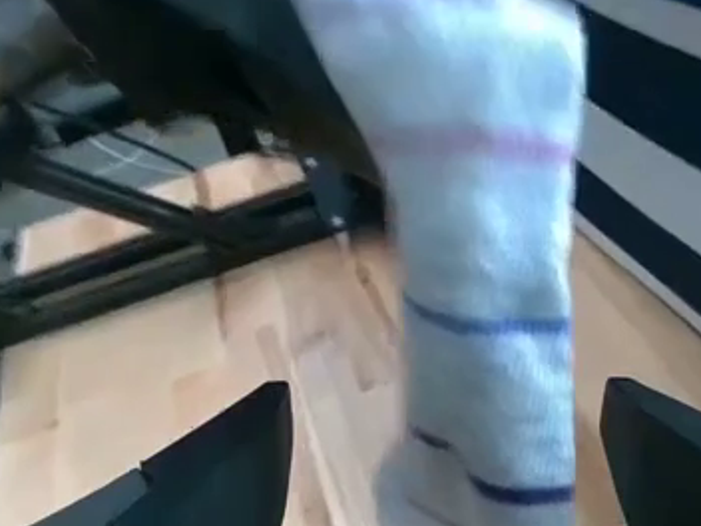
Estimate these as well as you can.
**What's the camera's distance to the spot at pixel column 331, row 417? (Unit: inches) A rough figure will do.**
17 inches.

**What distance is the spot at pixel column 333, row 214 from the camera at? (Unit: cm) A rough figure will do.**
58 centimetres.

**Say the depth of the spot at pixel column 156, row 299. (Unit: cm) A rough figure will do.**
58 centimetres.

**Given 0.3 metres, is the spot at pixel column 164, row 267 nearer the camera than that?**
No.

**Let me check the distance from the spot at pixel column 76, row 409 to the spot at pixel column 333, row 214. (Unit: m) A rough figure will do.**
0.26 metres.

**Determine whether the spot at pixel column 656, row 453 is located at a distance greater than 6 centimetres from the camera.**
Yes.

